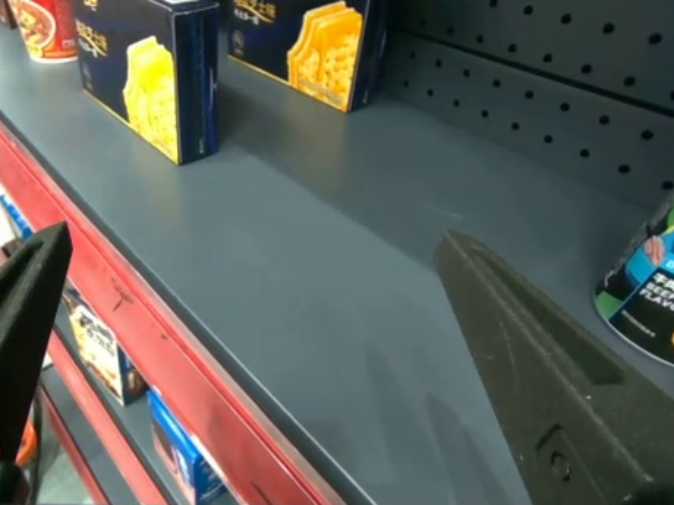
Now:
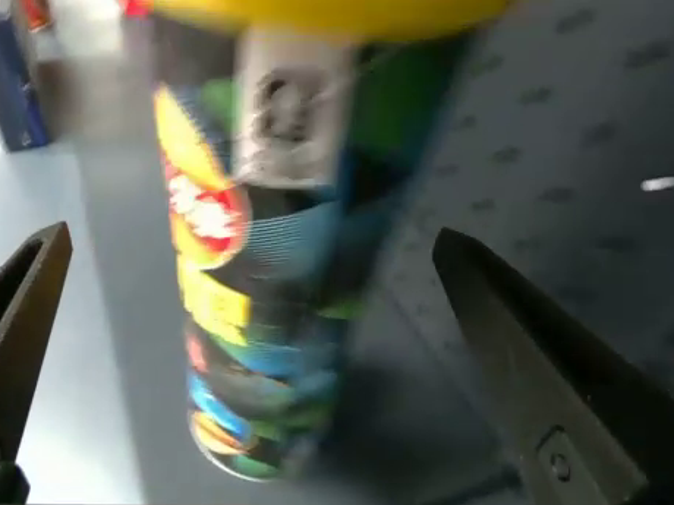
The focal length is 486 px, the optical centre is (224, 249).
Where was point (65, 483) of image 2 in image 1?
hidden
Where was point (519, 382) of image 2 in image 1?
on the gripper
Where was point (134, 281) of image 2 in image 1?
[406, 221]
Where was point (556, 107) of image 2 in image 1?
out of view
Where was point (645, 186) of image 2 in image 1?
out of view
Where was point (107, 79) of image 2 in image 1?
hidden
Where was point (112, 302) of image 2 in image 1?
[407, 242]
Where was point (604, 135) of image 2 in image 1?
out of view
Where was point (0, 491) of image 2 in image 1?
on the gripper
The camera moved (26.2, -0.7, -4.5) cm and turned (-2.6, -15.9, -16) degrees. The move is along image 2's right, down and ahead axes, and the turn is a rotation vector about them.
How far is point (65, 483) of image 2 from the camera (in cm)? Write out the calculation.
Same point in image 1: hidden, so can't triangulate
Depth ≈ 23.2 cm
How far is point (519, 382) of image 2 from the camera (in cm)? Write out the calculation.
Same point in image 1: it moves with the camera, so can't triangulate
Depth ≈ 8.9 cm
